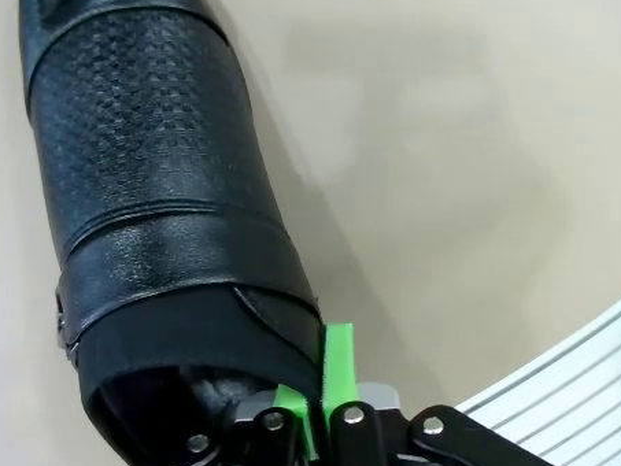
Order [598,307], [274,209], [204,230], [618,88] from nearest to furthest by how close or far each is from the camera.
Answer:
1. [204,230]
2. [274,209]
3. [618,88]
4. [598,307]

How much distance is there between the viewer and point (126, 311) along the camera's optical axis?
0.373 ft

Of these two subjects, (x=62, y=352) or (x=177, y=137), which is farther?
(x=62, y=352)

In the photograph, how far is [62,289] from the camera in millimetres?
129

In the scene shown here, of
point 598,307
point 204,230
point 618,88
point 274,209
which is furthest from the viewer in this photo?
point 598,307

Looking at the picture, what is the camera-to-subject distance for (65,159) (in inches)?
5.45

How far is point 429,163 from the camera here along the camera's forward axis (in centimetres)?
19.2

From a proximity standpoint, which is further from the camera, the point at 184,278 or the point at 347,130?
the point at 347,130

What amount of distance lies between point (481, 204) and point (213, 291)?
4.90 inches

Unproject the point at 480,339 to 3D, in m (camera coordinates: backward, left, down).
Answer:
(-0.210, -0.076, 0.048)

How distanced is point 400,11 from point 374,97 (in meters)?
0.04

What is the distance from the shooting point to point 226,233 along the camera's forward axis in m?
0.13

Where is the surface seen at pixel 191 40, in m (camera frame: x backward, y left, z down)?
(-0.151, 0.039, -0.063)

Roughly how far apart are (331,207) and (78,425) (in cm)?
17.5

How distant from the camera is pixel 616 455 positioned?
0.39 metres

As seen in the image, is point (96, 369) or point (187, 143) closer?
point (96, 369)

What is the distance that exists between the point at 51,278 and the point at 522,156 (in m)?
0.22

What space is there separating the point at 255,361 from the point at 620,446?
1.478 feet

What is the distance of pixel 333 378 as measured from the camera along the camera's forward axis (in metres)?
0.12

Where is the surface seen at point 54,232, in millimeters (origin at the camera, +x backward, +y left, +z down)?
(-141, 80, 0)

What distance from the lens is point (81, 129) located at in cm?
13.8

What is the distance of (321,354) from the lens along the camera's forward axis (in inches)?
5.22

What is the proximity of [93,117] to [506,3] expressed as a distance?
0.527 feet
